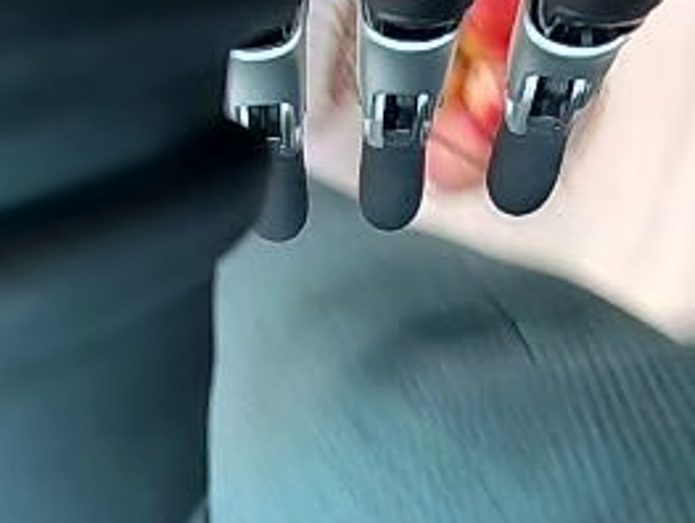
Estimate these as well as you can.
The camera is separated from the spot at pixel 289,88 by 15.0 cm.
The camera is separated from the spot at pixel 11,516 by 6.2 cm.
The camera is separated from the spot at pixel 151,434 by 6.8 cm.
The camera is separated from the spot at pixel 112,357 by 6.2 cm.
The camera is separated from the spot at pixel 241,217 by 6.5 cm.
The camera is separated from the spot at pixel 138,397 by 6.5 cm.
